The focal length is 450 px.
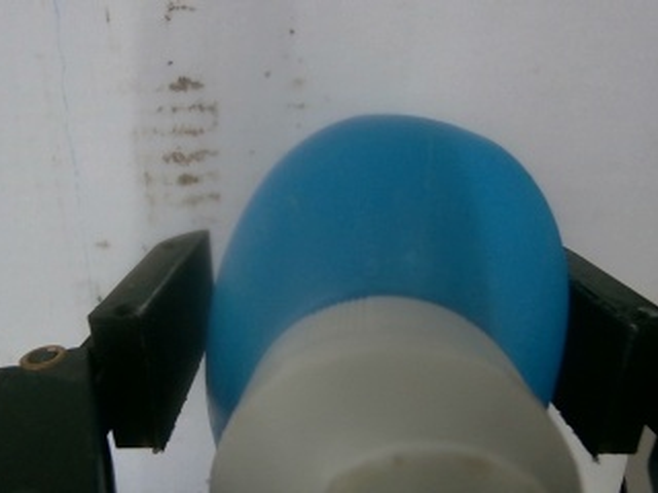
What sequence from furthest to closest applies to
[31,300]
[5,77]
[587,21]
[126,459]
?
[126,459] → [31,300] → [5,77] → [587,21]

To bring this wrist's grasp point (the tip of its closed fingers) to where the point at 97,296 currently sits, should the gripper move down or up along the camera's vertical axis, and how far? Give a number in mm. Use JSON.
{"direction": "down", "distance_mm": 20}

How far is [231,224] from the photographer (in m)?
0.226

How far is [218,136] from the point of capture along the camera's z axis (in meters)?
0.215

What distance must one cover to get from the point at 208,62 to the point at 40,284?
15.4 cm

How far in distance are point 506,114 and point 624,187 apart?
65 millimetres

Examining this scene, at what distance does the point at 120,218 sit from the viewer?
0.229m

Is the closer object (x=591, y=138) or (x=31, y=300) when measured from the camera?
(x=591, y=138)

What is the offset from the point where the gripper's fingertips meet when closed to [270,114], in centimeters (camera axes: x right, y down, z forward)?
(-3.3, -7.1, 9.7)

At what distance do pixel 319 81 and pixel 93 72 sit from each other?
11.0cm

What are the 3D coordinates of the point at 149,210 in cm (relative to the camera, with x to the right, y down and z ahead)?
(-9.3, -1.9, 22.7)

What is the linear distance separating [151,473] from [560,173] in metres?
0.283

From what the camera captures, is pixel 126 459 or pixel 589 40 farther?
pixel 126 459

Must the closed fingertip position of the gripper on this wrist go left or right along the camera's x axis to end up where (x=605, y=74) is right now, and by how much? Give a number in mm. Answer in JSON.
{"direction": "right", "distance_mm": 115}

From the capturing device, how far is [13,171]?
0.227 m

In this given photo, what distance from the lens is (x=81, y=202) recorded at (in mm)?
228

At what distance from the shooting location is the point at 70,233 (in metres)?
0.233

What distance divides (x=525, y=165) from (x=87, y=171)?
0.215m

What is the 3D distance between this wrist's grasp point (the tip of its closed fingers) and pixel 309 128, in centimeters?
11.8

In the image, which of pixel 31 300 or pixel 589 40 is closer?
pixel 589 40

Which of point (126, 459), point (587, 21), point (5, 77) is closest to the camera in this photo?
point (587, 21)

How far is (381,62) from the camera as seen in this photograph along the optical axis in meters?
0.203

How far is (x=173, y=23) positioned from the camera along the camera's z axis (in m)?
0.204

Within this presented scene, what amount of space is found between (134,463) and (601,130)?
31.1 cm

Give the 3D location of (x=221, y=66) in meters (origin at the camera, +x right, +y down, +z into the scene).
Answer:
(-0.051, -0.084, 0.207)

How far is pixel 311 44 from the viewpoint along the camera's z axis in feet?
0.665

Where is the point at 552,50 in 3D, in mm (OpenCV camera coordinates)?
(97, -86, 197)
